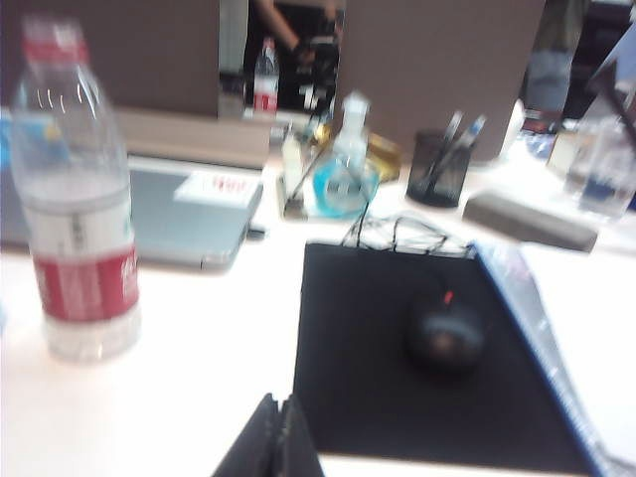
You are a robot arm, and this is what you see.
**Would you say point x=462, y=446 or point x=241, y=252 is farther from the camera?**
Point x=241, y=252

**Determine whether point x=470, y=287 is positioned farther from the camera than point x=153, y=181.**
No

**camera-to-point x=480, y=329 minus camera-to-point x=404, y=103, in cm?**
-43.0cm

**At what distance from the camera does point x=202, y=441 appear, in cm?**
27.6cm

